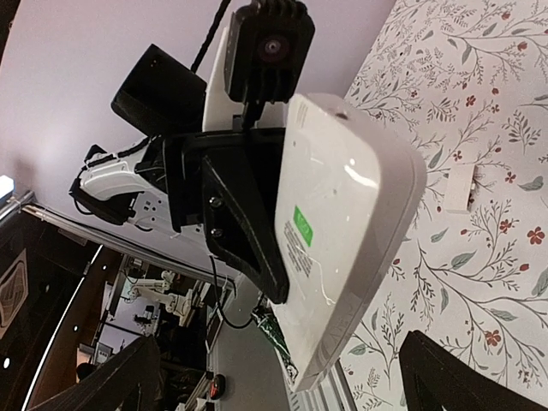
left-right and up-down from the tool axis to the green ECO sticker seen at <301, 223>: 0.01 m right, 0.04 m up
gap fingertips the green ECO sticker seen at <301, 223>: 0.05 m
